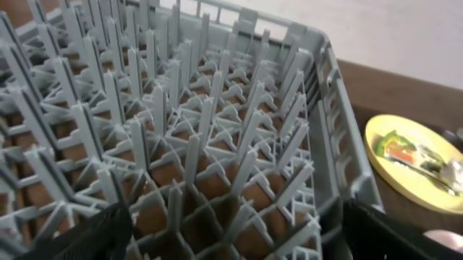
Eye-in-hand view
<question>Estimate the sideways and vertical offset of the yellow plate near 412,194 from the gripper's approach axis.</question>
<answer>25.0 centimeters right, then 15.1 centimeters down.</answer>
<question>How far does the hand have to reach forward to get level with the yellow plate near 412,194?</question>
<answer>About 18.2 centimeters.</answer>
